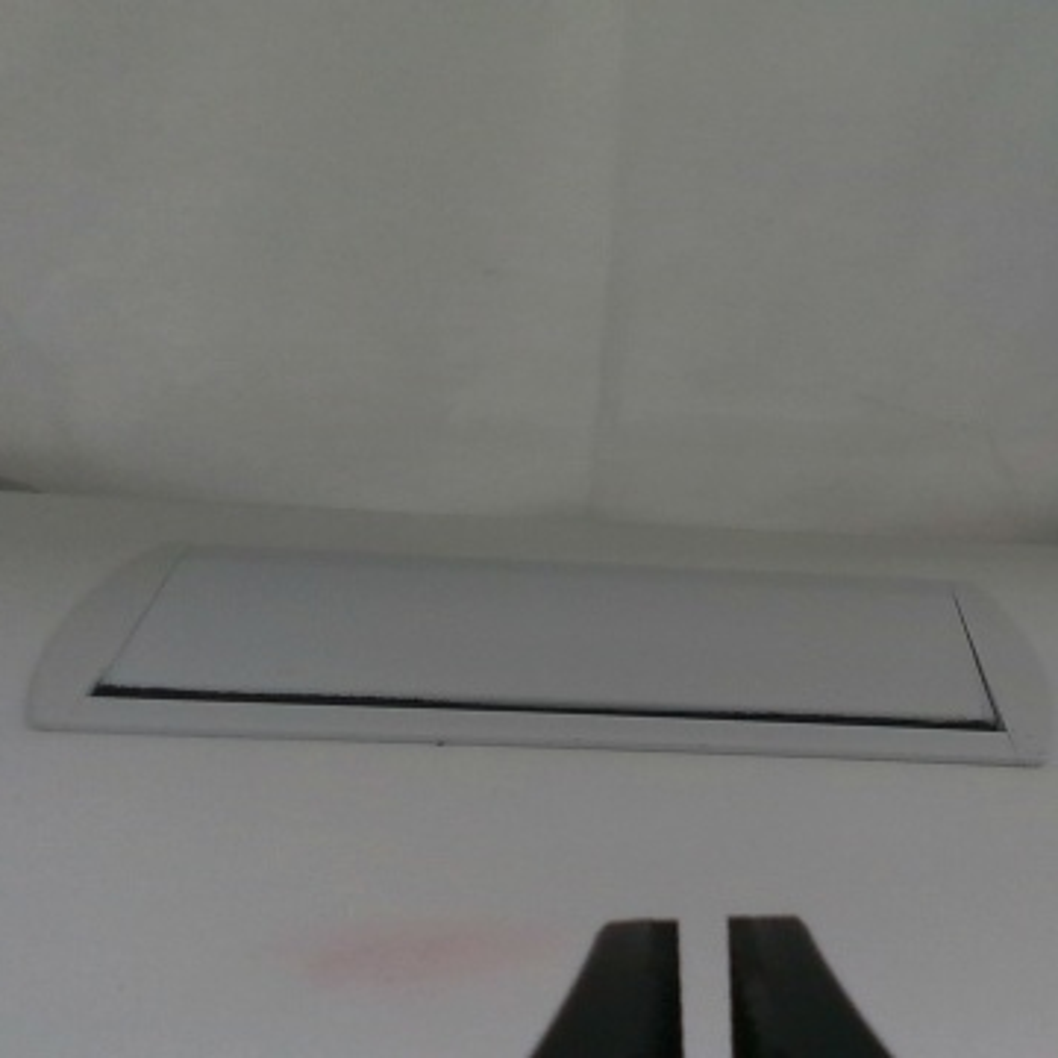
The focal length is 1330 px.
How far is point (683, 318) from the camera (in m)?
0.52
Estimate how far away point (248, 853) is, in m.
0.37
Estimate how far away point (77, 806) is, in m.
0.38
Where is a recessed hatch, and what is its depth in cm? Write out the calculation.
Position in the image: (292, 645)
Edges: (56, 635), (1031, 669)
Size in pixels = √((1031 - 56)² + (669 - 635)²) = 976 px
Physical size ≈ 34.1 cm
Depth = focal length · physical size / size in pixels = 1330 · 34.1 / 976 = 46.5 cm
